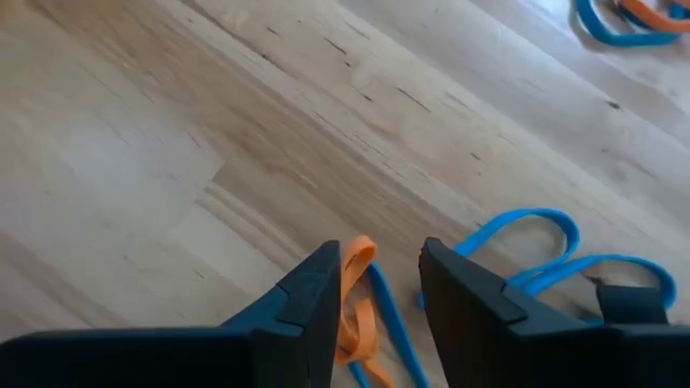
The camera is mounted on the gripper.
please estimate depth for point 17,327
In centimetres, please.
Point 17,327 lies at roughly 13.2 cm from the camera.
What's the depth to point 123,124, in centimetres?
The range from the camera to point 123,124 is 15.1 cm.
point 541,81 or point 525,277 nearer to camera
When point 541,81 and point 525,277 are compared by distance to the camera, the closer is point 525,277.
Say whether point 13,245 is located less than 10 cm from the camera that shot this.
No
Compute the depth of point 32,212 in camera coordinates. In centimetres, please.
Relative to the camera, point 32,212 sits at a depth of 14.0 cm.
What's the camera depth reading for point 576,156, in centimetres?
The depth of point 576,156 is 16.8 cm.
